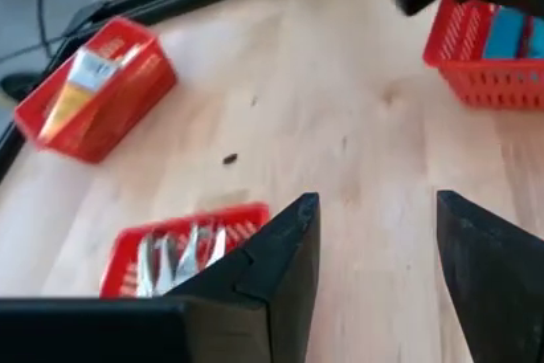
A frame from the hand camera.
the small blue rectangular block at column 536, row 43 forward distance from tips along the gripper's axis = 19.2cm.
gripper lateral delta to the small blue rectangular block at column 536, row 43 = 12.3cm to the right.
